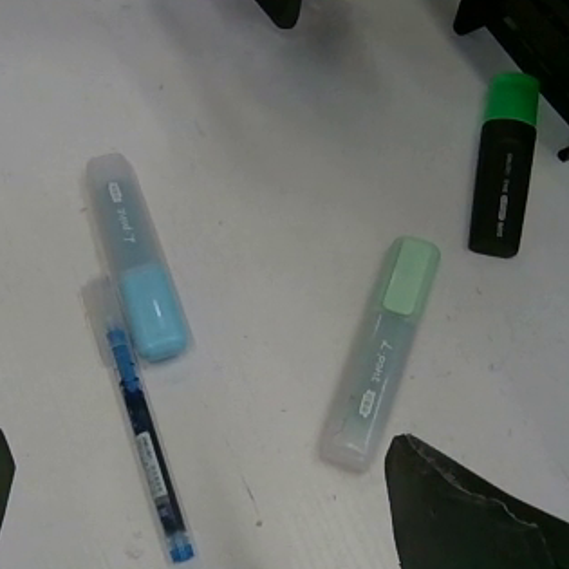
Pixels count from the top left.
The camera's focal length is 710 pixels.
Working up from the photo's lower edge, would the light green highlighter near (x=353, y=434) be met sooner than the blue highlighter near (x=139, y=271)?
Yes
With a horizontal ruler's zero at the left edge of the photo, which has the larger reading, the light green highlighter near (x=353, y=434) or the blue highlighter near (x=139, y=271)?
The light green highlighter
If x runs from the photo's left edge rightward, is the blue highlighter near (x=139, y=271)'s x minus the light green highlighter near (x=353, y=434)'s x positive?
No
